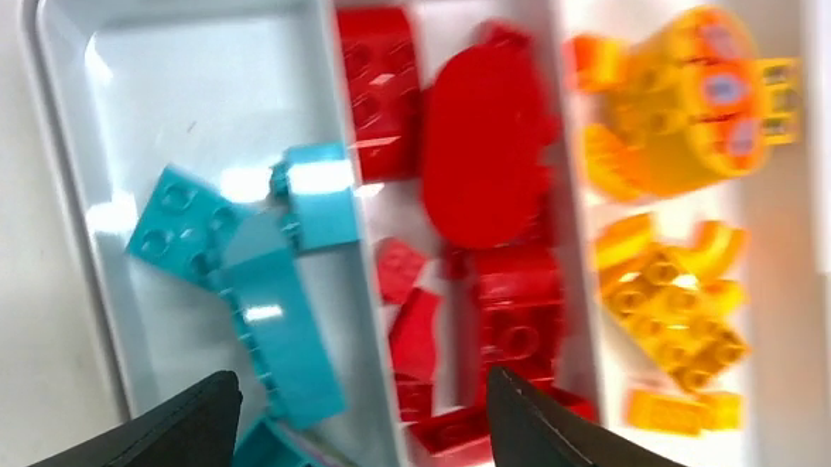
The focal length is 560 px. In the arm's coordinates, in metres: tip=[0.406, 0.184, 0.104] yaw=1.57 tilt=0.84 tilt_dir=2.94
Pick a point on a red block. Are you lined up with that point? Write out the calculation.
Red block: pixel (376, 36)
Where the gripper would land if lowered vertically: (331, 348)
Gap right in the image ≈ 0.015 m
Gap up in the image ≈ 0.109 m
Image right, in the arm's axes = (cos(yaw), sin(yaw)) = (cos(1.57), sin(1.57)) = (0.001, 1.000)
Image up, in the arm's axes = (-sin(yaw), cos(yaw)) = (-1.000, 0.001)
Move = gap right × image right + gap up × image up = 0.015 × (0.001, 1.000) + 0.109 × (-1.000, 0.001) = (-0.109, 0.015) m
New position = tip + move = (0.406, 0.184) + (-0.109, 0.015) = (0.297, 0.199) m
Length of the move = √((-0.109)² + 0.015²) = 0.110 m
Lined up (within 0.02 m)? 0.110 ≥ 0.02, so no
